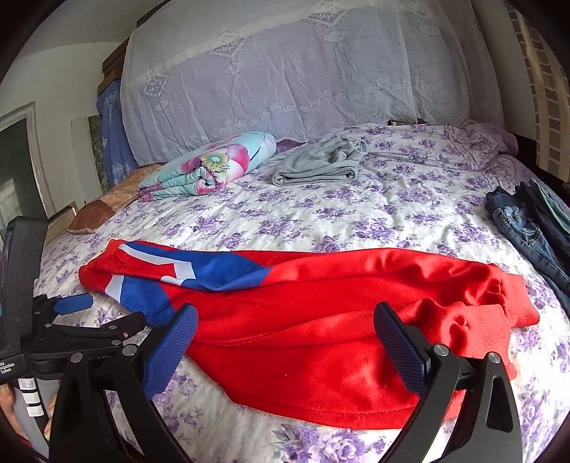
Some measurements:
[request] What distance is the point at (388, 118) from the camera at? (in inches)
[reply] 25.3 inches.
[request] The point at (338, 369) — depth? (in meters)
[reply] 0.136 meters.
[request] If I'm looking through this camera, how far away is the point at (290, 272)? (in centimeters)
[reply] 22.3 centimeters.
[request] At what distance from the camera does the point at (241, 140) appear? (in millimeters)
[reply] 731 millimeters.
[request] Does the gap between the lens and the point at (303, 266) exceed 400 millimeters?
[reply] No.
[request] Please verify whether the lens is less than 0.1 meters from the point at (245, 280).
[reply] No.
